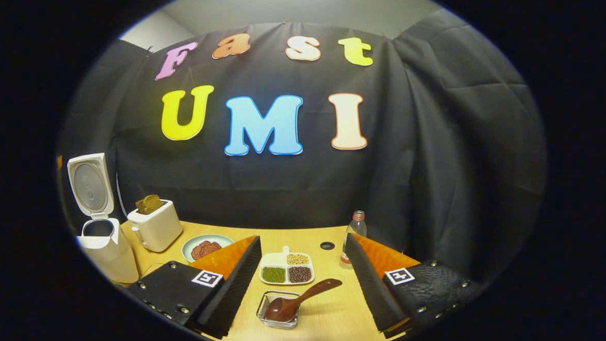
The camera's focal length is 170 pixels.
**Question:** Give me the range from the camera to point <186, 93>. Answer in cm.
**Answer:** 57.8

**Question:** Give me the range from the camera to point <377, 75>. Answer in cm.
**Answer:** 67.7

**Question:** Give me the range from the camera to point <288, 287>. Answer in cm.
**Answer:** 32.2

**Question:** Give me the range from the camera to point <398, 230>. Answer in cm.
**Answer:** 64.7

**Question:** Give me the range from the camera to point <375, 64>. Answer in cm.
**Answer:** 67.2

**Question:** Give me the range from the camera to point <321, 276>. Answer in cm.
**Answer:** 36.9

